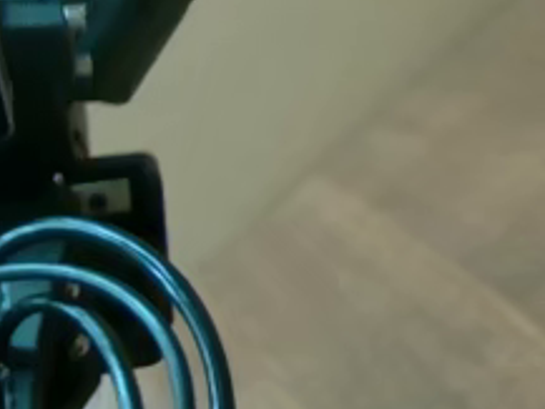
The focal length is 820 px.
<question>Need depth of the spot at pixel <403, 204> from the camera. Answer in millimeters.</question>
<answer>About 772 millimeters</answer>
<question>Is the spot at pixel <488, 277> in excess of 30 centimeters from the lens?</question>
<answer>Yep</answer>
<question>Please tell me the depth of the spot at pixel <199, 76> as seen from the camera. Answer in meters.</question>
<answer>About 0.958 meters</answer>
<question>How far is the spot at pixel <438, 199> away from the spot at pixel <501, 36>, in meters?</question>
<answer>About 0.321 meters</answer>
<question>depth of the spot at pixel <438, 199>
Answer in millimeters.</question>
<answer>About 731 millimeters</answer>
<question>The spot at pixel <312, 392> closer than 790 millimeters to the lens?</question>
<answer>Yep</answer>
